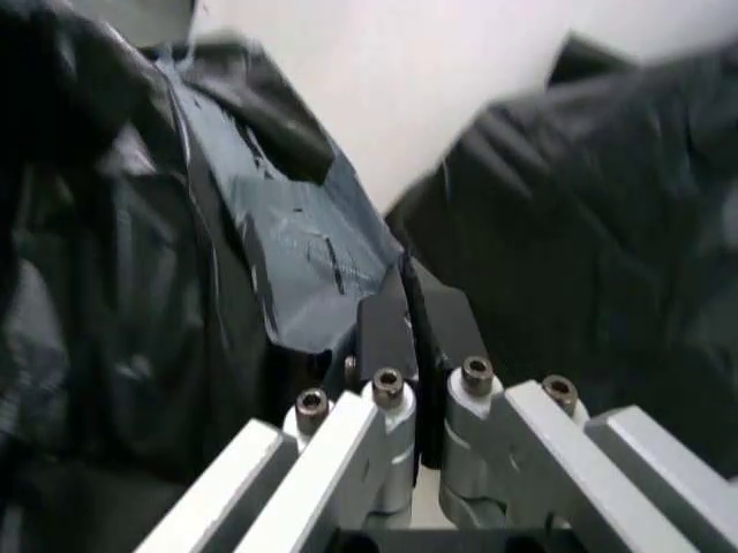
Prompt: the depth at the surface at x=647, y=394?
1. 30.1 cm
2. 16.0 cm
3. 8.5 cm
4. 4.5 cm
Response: 1

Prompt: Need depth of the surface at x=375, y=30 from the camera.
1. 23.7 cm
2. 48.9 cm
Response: 2

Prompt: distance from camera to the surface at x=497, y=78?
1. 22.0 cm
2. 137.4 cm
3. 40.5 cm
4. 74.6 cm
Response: 3

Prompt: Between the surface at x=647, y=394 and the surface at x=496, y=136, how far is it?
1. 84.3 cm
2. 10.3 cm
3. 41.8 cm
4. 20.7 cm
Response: 4

